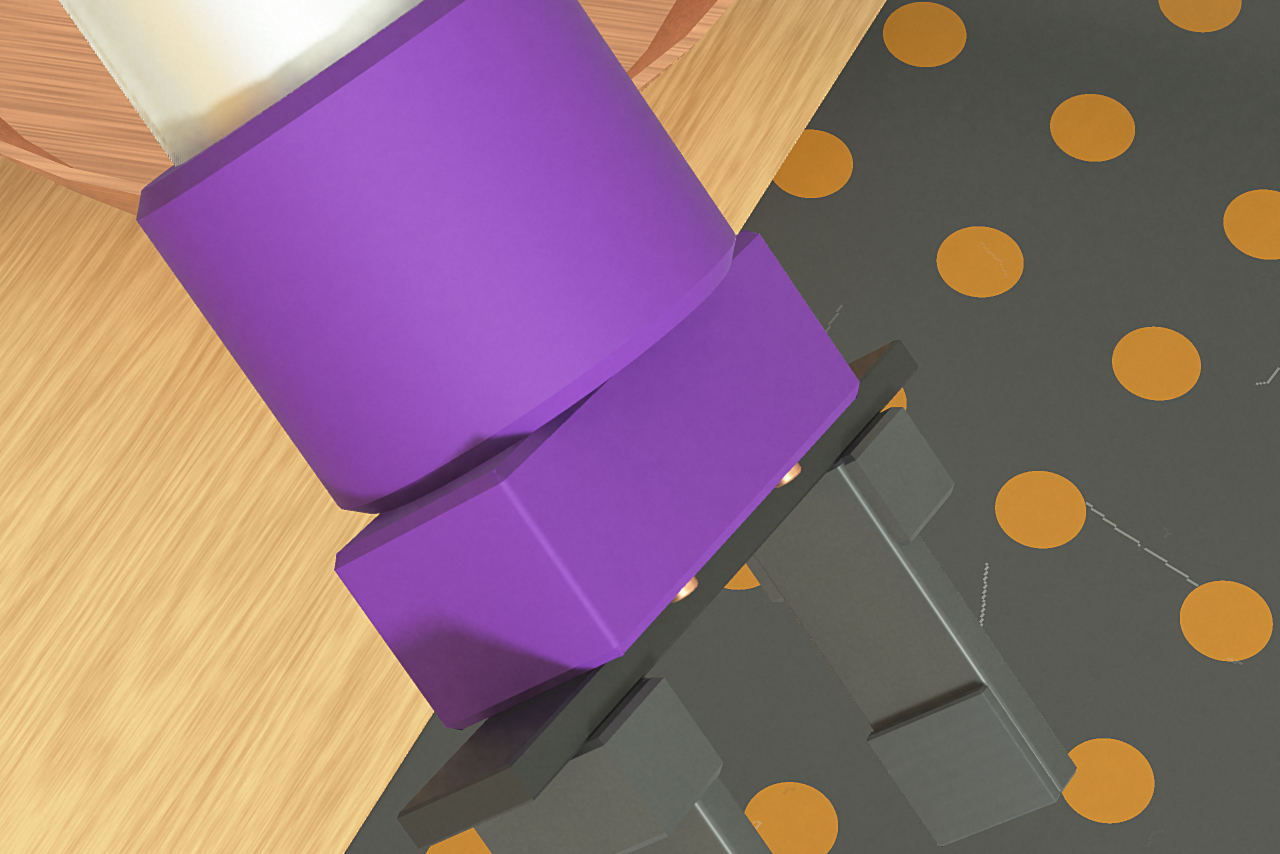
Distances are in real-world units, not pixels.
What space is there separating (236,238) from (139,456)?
300mm

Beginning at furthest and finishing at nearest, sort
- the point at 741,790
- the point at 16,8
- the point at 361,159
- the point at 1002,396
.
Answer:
1. the point at 16,8
2. the point at 1002,396
3. the point at 741,790
4. the point at 361,159

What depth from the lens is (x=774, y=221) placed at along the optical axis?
0.813m

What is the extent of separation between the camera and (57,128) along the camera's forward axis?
82.4 cm

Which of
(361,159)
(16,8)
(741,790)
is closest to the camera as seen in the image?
(361,159)

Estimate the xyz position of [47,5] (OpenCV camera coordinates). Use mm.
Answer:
(-137, -98, 843)

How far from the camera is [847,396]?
539mm

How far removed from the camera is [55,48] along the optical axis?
83.6 cm

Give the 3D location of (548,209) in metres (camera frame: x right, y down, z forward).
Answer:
(-0.012, -0.029, 0.485)

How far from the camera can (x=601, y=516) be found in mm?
490

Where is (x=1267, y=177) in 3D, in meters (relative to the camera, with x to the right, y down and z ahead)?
(0.141, -0.056, 0.818)

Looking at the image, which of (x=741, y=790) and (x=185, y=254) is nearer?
(x=185, y=254)

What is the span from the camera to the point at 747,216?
81.3cm

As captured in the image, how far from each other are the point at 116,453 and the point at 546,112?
0.314 meters

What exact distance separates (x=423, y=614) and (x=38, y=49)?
0.374 metres

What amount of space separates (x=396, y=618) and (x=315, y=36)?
3.15 inches

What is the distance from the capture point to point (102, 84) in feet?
2.725

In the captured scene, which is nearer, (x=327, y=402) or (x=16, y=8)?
(x=327, y=402)

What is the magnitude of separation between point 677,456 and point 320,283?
0.187 ft

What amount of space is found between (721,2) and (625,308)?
0.311m

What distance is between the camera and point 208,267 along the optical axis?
49.4cm

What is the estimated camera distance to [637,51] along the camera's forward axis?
83.4cm
